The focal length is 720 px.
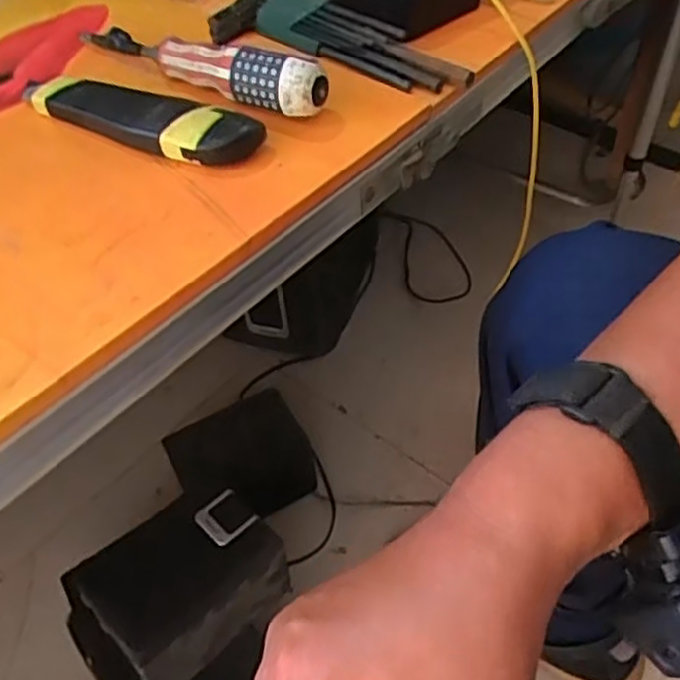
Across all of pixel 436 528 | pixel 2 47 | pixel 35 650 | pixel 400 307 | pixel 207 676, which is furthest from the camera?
pixel 400 307

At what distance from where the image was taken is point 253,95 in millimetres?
399

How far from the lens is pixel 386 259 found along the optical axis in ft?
3.810

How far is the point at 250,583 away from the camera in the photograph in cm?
57.2

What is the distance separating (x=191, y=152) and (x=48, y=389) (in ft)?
0.491

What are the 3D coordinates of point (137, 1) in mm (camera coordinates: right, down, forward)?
(-143, -240, 518)

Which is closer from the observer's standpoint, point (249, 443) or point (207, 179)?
point (207, 179)

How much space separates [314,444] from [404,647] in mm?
642

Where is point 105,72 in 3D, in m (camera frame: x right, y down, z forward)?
(-0.148, -0.169, 0.463)

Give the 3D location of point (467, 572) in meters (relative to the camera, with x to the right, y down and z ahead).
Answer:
(0.040, 0.074, 0.228)

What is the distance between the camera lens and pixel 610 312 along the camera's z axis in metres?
0.336

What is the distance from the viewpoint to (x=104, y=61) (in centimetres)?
46.3

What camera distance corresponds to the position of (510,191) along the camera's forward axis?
1158 millimetres

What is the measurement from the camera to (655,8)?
765mm

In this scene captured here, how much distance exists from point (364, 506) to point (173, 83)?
53.8 cm

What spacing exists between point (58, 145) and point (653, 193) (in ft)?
3.126

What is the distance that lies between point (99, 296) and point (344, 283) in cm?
82.1

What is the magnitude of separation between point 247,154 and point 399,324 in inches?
26.58

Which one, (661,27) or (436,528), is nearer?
(436,528)

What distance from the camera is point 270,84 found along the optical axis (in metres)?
0.391

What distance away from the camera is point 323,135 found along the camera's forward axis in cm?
40.4

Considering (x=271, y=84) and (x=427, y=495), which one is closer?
(x=271, y=84)

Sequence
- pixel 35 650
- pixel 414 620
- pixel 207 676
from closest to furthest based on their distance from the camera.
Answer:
pixel 414 620 → pixel 207 676 → pixel 35 650
